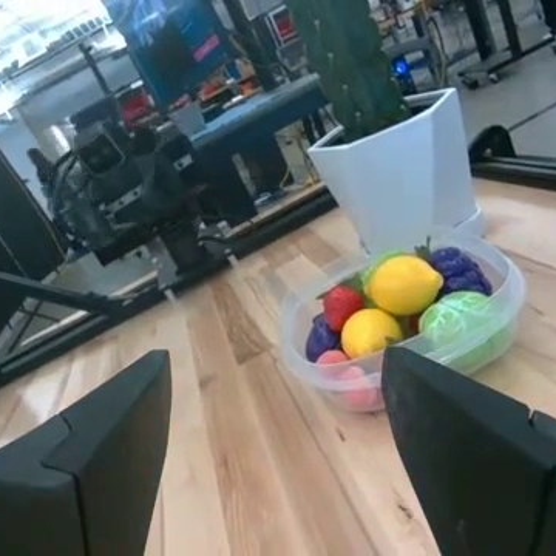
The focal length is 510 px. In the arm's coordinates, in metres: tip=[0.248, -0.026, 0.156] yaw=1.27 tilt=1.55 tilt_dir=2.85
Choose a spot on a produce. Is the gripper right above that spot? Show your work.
Produce: pixel (400, 306)
Where the gripper would land: below the picture
Gap right in the picture ≈ 0.065 m
Gap up in the picture ≈ 0.227 m
Picture right, in the arm's axes = (cos(yaw), sin(yaw)) = (cos(1.27), sin(1.27)) = (0.296, 0.955)
Picture up, in the arm's axes = (-sin(yaw), cos(yaw)) = (-0.955, 0.296)
Move = gap right · picture right + gap up · picture up = 0.065 · (0.296, 0.955) + 0.227 · (-0.955, 0.296) = (-0.198, 0.129) m
New position = tip + move = (0.248, -0.026) + (-0.198, 0.129) = (0.050, 0.103) m
Distance to move = √((-0.198)² + 0.129²) = 0.236 m
Lined up (within 0.02 m)? 0.236 ≥ 0.02, so no
